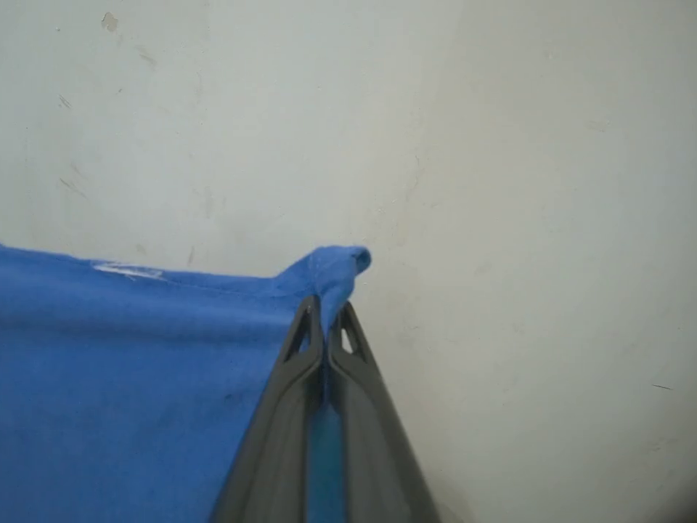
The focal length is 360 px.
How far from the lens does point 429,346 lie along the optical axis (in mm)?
501

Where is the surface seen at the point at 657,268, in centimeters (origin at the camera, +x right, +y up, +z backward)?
(37.2, -0.8, -44.2)

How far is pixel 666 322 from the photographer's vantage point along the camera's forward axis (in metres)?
0.476

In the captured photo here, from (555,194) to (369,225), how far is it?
0.208 meters

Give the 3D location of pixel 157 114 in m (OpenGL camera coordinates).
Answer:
(-0.210, 0.162, -0.376)

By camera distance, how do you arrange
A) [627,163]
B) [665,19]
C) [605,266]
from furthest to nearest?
[605,266]
[627,163]
[665,19]

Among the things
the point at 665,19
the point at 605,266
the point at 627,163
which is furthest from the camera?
the point at 605,266

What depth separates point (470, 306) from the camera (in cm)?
47.2

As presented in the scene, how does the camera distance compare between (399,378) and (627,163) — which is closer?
(627,163)

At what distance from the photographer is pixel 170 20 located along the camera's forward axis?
0.336 meters

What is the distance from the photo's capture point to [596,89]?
360 mm

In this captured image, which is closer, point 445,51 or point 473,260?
point 445,51

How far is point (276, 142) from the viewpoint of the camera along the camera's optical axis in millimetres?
388

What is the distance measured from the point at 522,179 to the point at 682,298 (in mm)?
275

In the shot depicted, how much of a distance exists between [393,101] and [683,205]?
34.5 centimetres

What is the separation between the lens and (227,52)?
1.146 feet

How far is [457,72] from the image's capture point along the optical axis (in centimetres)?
35.7

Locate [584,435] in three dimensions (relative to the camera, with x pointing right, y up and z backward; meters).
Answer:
(0.368, -0.273, -0.572)

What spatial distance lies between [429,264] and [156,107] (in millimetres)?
360

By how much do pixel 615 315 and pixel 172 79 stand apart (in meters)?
0.600

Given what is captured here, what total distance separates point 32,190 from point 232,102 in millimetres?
287

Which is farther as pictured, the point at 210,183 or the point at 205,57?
the point at 210,183

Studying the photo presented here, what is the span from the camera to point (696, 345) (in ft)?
1.612
